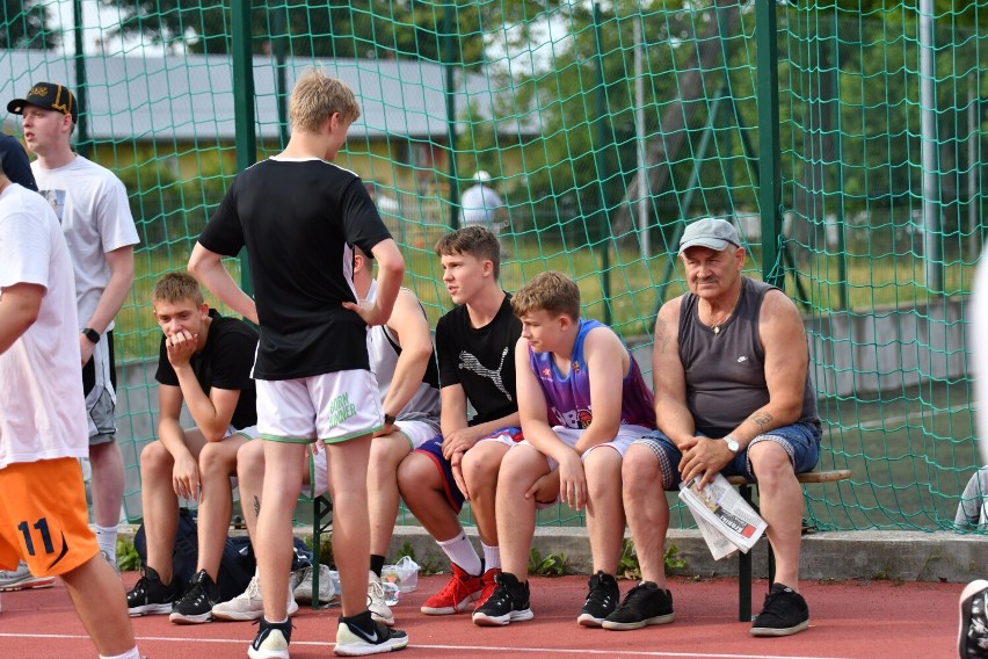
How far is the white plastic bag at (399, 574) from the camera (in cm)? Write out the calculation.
Endpoints: (382, 574), (418, 574)
Real size ≈ 14.9 cm
Size in the image = 418 − 382 = 36 px
Focal length ≈ 2820 px
Depth = focal length × real size / size in the image = 2820 × 14.9 / 36 = 1167.2 cm
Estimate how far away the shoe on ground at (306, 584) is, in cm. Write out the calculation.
Endpoints: (293, 590), (338, 590)
Real size ≈ 17.7 cm
Size in the image = 338 − 293 = 45 px
Depth = focal length × real size / size in the image = 2820 × 17.7 / 45 = 1109.2 cm
